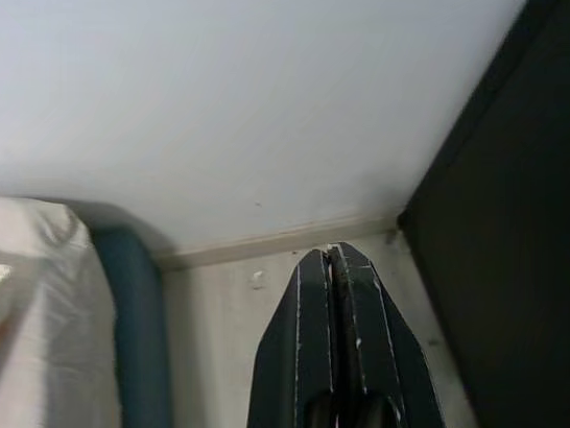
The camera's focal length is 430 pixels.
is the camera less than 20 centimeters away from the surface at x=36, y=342 No.
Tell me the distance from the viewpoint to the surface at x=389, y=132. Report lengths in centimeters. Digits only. 58.3
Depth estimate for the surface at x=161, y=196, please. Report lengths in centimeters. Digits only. 61.3
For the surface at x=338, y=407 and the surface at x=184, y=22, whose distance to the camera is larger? surface at x=184, y=22
